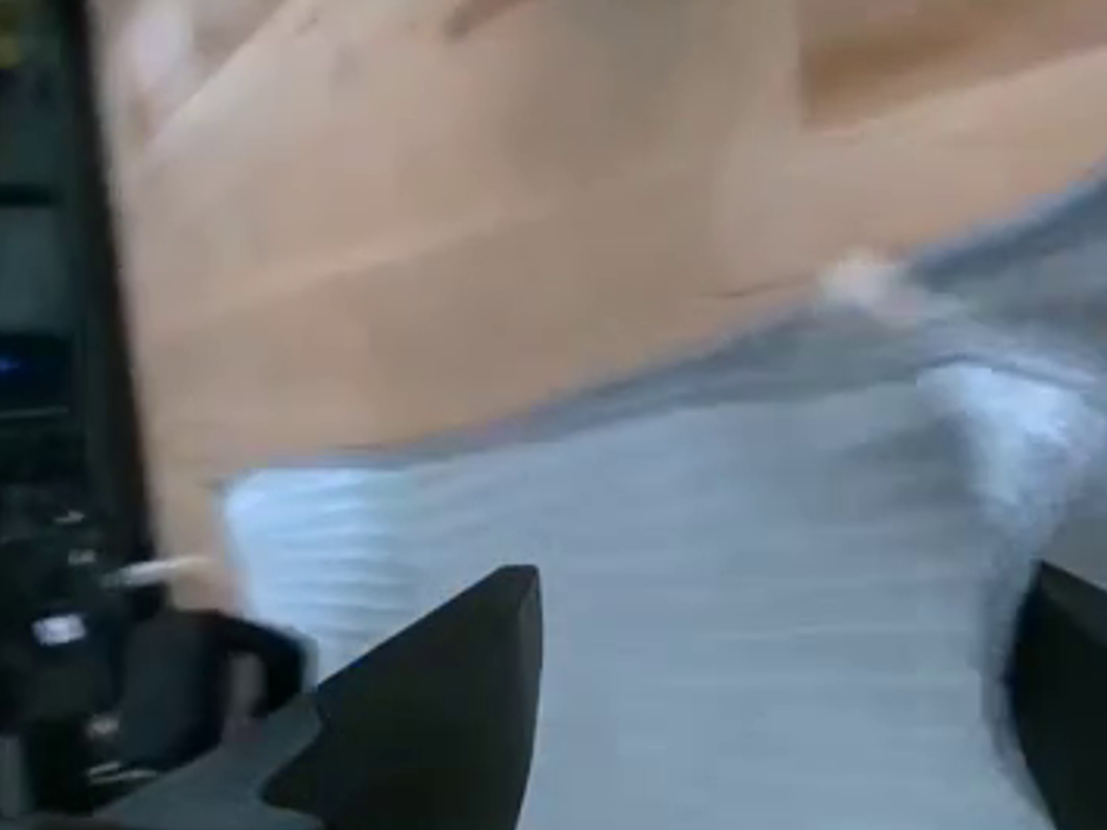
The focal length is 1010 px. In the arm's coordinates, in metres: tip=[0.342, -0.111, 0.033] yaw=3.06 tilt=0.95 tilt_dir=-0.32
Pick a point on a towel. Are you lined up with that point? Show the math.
Towel: at (731, 619)
Where the gripper would land if lowered vertically: (995, 550)
Gap right in the image ≈ -0.052 m
Gap up in the image ≈ -0.024 m
Image right, in the arm's axes = (cos(yaw), sin(yaw)) = (cos(3.06), sin(3.06)) = (-0.997, 0.082)
Image up, in the arm's axes = (-sin(yaw), cos(yaw)) = (-0.082, -0.997)
Move = gap right * image right + gap up * image up = -0.052 * (-0.997, 0.082) + (-0.024) * (-0.082, -0.997) = (0.054, 0.020) m
Target = tip + move = (0.342, -0.111) + (0.054, 0.020) = (0.396, -0.091) m
Distance to move = sqrt(0.054^2 + 0.020^2) = 0.058 m
Lined up (within 0.02 m)? 0.058 >= 0.02, so no
